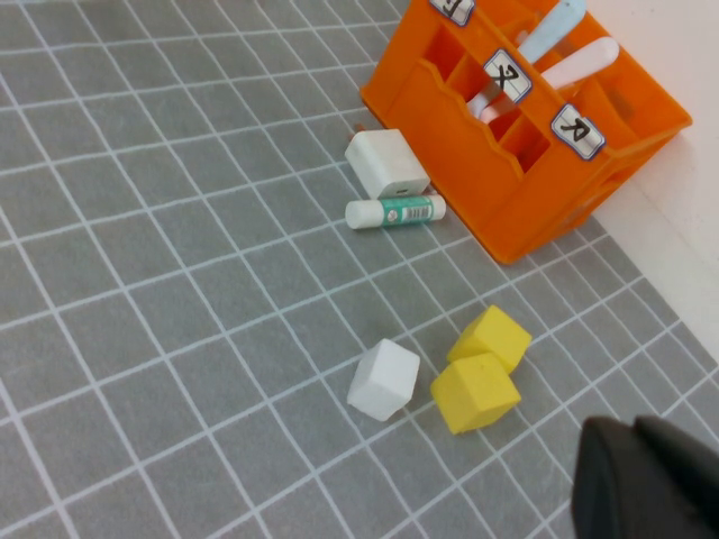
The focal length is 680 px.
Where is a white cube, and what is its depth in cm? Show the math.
Position in the image: (383, 381)
Endpoints: (367, 414), (401, 346)
Size in pixels = √((401 − 367)² + (414 − 346)²) = 76 px
Actual size ≈ 4.5 cm
Depth = focal length × actual size / size in pixels = 680 × 4.5 / 76 = 40.3 cm
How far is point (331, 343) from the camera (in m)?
0.42
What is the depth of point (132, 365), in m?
0.36
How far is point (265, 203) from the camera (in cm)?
46.5
